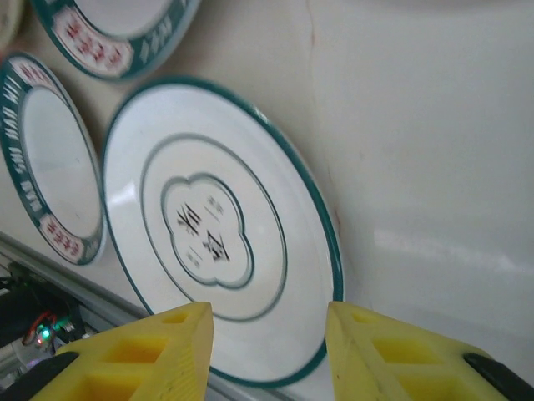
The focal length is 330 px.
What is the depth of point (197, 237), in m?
0.204
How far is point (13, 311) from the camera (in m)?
0.398
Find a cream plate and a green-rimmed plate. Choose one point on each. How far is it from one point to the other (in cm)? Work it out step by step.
Cream plate: pixel (218, 215), depth ~ 18.7 cm
Green-rimmed plate: pixel (115, 39), depth ~ 18.7 cm
Difference in the image plane ~ 11.7 cm
Depth difference = 18.7 - 18.7 = 0.0 cm
Total distance = sqrt(difference in the image plane**2 + depth difference**2) = sqrt(11.7**2 + 0.0**2) = 11.7 cm
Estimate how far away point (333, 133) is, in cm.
13.5
